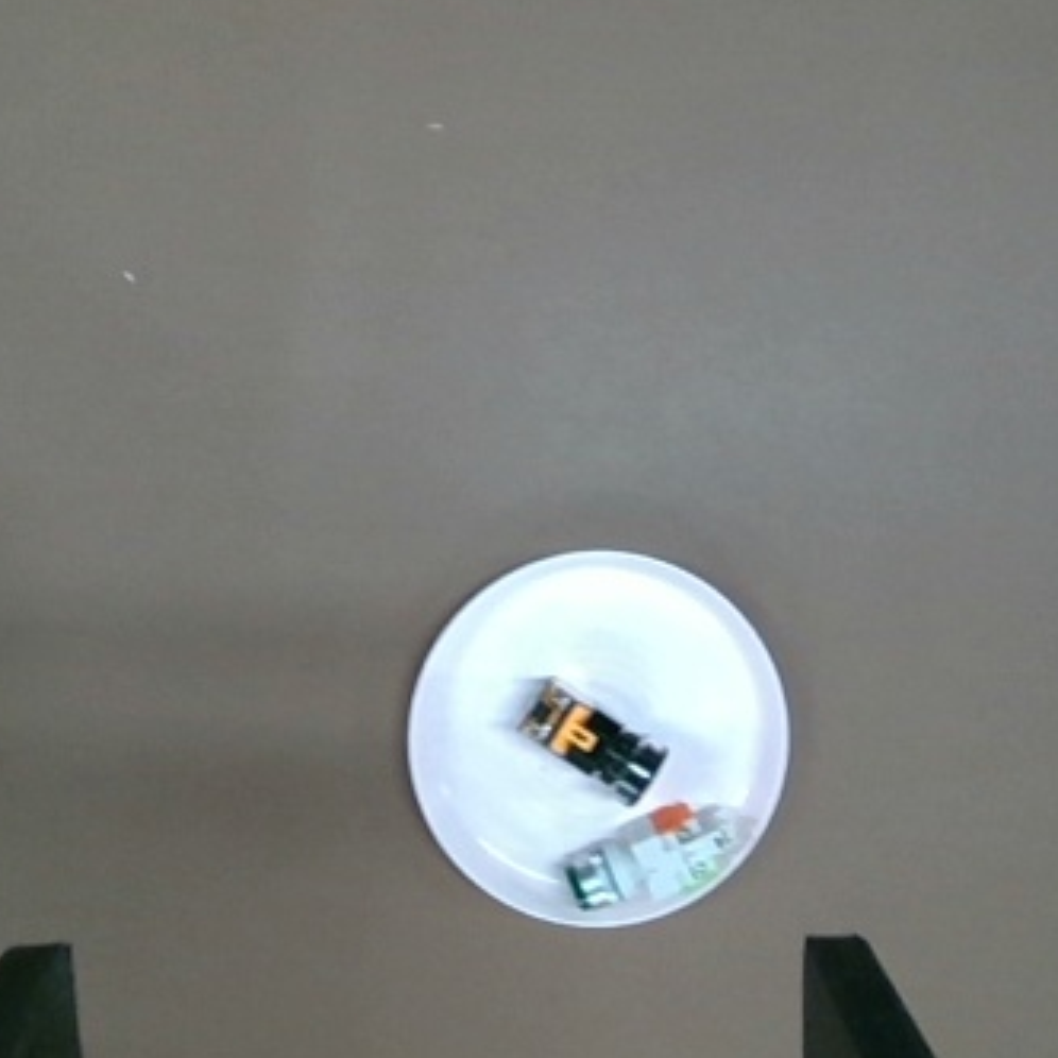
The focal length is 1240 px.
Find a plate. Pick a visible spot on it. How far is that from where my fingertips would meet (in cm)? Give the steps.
Where the fingertips would meet: pixel (439, 964), depth ≈ 16.4 cm
Plate: pixel (629, 629), depth ≈ 61.2 cm
Forward = object depth - fingertip depth = 61.2 - 16.4 = 44.8 cm
Right of the fingertips ≈ 6.5 cm
Down from the fingertips ≈ -0.3 cm
Distance = sqrt(forward^2 + right^2 + down^2) = sqrt(44.8^2 + 6.5^2 + (-0.3)^2) = 45.3 cm
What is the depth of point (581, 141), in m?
0.609
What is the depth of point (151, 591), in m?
0.608
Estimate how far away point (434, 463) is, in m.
0.611
